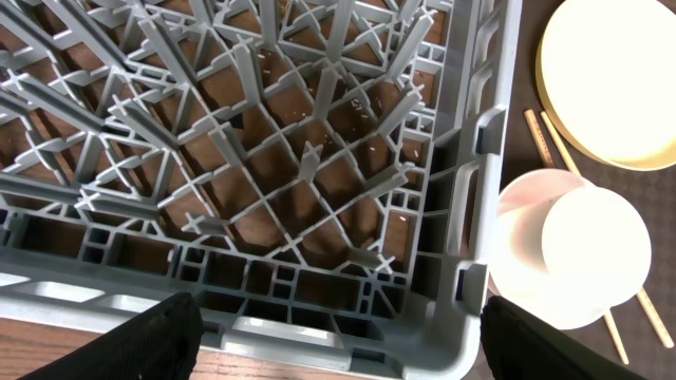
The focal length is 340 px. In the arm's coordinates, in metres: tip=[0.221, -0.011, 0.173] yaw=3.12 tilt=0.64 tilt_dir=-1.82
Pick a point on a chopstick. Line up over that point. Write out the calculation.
Chopstick: at (646, 304)
Spot straight below the gripper: (302, 270)
Error right in the picture ≈ 0.317 m
Error up in the picture ≈ -0.033 m
Picture right, in the arm's axes = (cos(yaw), sin(yaw)) = (cos(3.12), sin(3.12)) = (-1.000, 0.022)
Picture up, in the arm's axes = (-sin(yaw), cos(yaw)) = (-0.022, -1.000)
Move = error right × picture right + error up × picture up = 0.317 × (-1.000, 0.022) + (-0.033) × (-0.022, -1.000) = (-0.316, 0.040) m
Goal = tip + move = (0.221, -0.011) + (-0.316, 0.040) = (-0.095, 0.029) m
Distance to move = √((-0.316)² + 0.040²) = 0.319 m
Lined up to begin with (within 0.02 m)? 0.319 ≥ 0.02, so no
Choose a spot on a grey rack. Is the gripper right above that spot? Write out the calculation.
Grey rack: at (118, 236)
Spot straight below the gripper: (302, 270)
Error right in the picture ≈ -0.133 m
Error up in the picture ≈ 0.024 m
Picture right, in the arm's axes = (cos(yaw), sin(yaw)) = (cos(3.12), sin(3.12)) = (-1.000, 0.022)
Picture up, in the arm's axes = (-sin(yaw), cos(yaw)) = (-0.022, -1.000)
Move = error right × picture right + error up × picture up = -0.133 × (-1.000, 0.022) + 0.024 × (-0.022, -1.000) = (0.132, -0.027) m
Goal = tip + move = (0.221, -0.011) + (0.132, -0.027) = (0.353, -0.038) m
Distance to move = √(0.132² + (-0.027)²) = 0.135 m
Lined up (within 0.02 m)? 0.135 ≥ 0.02, so no
